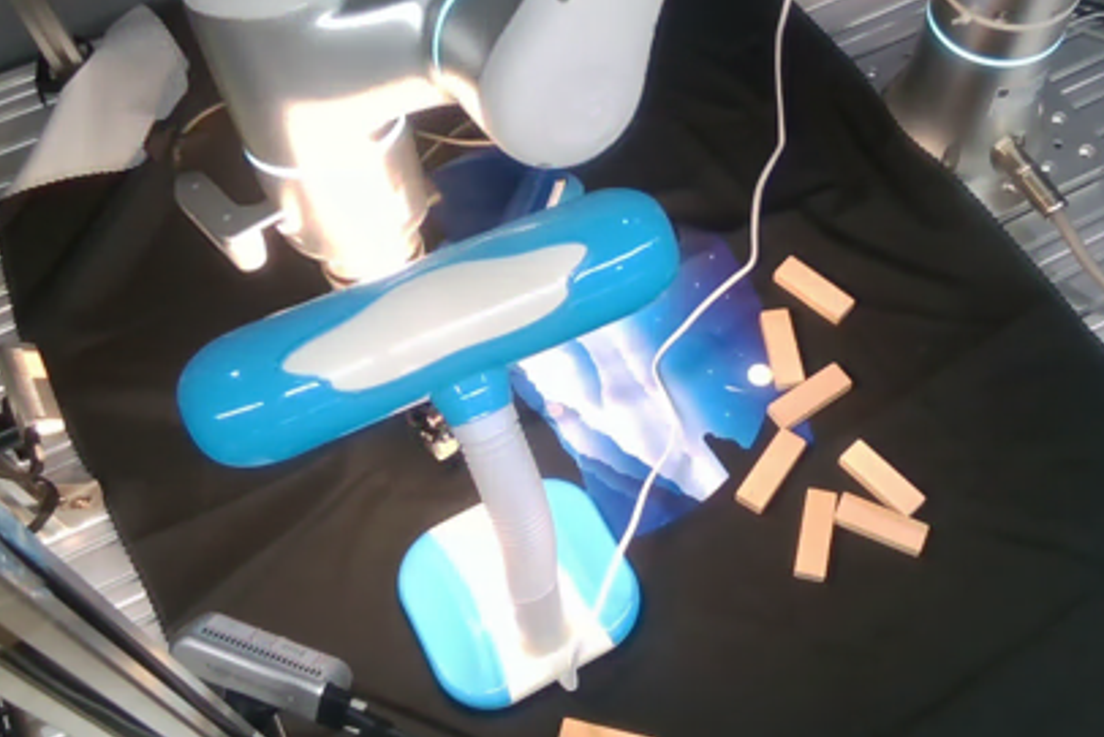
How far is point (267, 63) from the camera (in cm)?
69.3
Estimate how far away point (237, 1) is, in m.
0.665
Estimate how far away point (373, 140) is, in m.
0.756
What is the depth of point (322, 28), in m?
0.689
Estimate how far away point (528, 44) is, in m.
0.652
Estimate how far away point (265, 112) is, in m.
0.718
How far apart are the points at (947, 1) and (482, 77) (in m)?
0.541
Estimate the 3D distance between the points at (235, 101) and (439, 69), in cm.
12.0
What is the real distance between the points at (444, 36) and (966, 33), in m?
0.539
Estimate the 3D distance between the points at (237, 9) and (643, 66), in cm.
21.8
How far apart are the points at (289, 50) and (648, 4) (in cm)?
20.0
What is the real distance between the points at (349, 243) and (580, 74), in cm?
21.4
